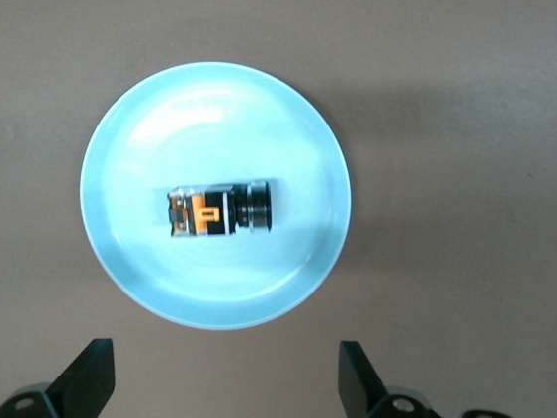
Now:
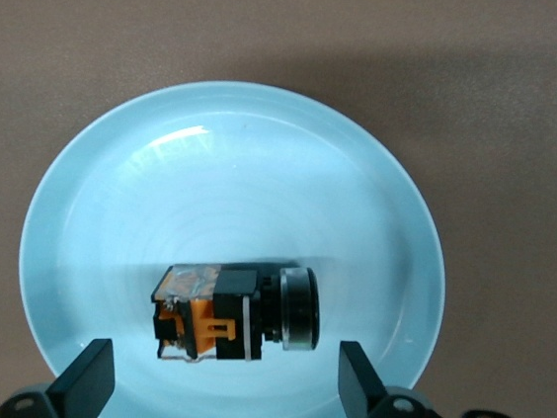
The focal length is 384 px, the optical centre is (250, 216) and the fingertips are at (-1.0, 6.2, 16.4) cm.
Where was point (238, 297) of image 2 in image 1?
[220, 192]
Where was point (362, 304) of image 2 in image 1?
[304, 210]
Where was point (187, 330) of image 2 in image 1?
[189, 217]
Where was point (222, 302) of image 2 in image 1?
[211, 196]
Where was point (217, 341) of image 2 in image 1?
[208, 223]
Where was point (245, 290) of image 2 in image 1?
[225, 189]
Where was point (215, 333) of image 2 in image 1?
[207, 218]
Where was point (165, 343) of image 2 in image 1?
[175, 226]
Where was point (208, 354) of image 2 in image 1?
[203, 232]
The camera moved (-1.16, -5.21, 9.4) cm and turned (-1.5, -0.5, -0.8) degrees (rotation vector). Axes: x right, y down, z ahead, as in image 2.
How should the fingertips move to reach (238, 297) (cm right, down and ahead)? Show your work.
Same point in image 1: (220, 192)
Lens distortion: small
Without the rotation = (220, 192) rotated by (1.5, 0.5, 0.8) degrees = (224, 182)
Parallax in y = 182 - 297 = -115 px
Pixels from centre = 182 - 216 = -34 px
Depth = (focal length * move down - pixels from centre * move ahead) / parallax = (384 * (-5.21) - (-34) * 9.4) / (-115) = (-2000.64 - (-319.6)) / (-115) = -1681.04 / (-115) = 14.6 cm
Right of the camera = (x - centre x) * depth / focal length = (238 - 250) * 14.6 / 384 = -0.5 cm
Down from the camera = (y - centre y) * depth / focal length = (297 - 216) * 14.6 / 384 = 3.1 cm
From the fingertips = (right, down, depth) - fingertips = (-0.5, 3.1, 14.6) - (-1.0, 6.2, 16.4) = (0.5, -3.1, -1.8) cm
Is that point where the fingertips would close? no
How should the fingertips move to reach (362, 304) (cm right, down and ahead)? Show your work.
Same point in image 1: (304, 210)
Lens distortion: small
Without the rotation = (304, 210) rotated by (1.5, 0.5, 0.8) degrees = (308, 201)
Parallax in y = 201 - 304 = -103 px
Pixels from centre = 201 - 216 = -15 px
Depth = (focal length * move down - pixels from centre * move ahead) / parallax = (384 * (-5.21) - (-15) * 9.4) / (-103) = (-2000.64 - (-141)) / (-103) = -1859.64 / (-103) = 18.1 cm
Right of the camera = (x - centre x) * depth / focal length = (362 - 250) * 18.1 / 384 = 5.3 cm
Down from the camera = (y - centre y) * depth / focal length = (304 - 216) * 18.1 / 384 = 4.1 cm
From the fingertips = (right, down, depth) - fingertips = (5.3, 4.1, 18.1) - (-1.0, 6.2, 16.4) = (6.3, -2.1, 1.7) cm
Is that point where the fingertips would close? no
